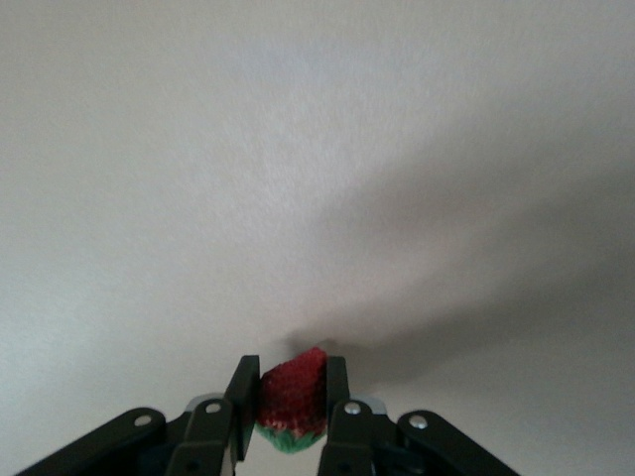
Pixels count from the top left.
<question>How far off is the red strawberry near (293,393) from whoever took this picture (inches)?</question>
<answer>5.6 inches.</answer>
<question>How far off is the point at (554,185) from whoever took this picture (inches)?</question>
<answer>5.6 inches.</answer>
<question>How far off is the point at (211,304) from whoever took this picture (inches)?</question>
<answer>7.2 inches.</answer>
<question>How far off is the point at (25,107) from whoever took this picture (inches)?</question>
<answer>7.4 inches.</answer>
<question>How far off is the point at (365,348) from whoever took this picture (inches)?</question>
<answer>6.7 inches.</answer>
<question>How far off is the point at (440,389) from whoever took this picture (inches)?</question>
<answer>6.5 inches.</answer>
